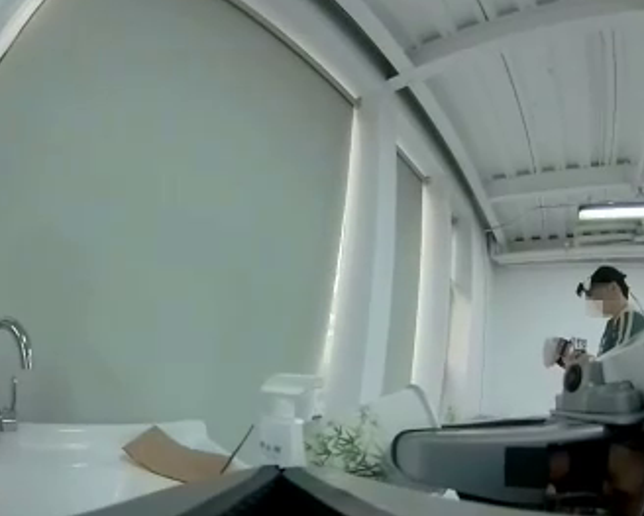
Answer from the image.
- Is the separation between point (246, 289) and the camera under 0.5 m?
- no
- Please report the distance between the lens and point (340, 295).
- 1.50 m or so.
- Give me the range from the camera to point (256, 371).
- Maybe 1.06 m.
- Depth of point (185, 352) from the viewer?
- Close to 0.84 m.
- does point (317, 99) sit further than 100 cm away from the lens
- yes
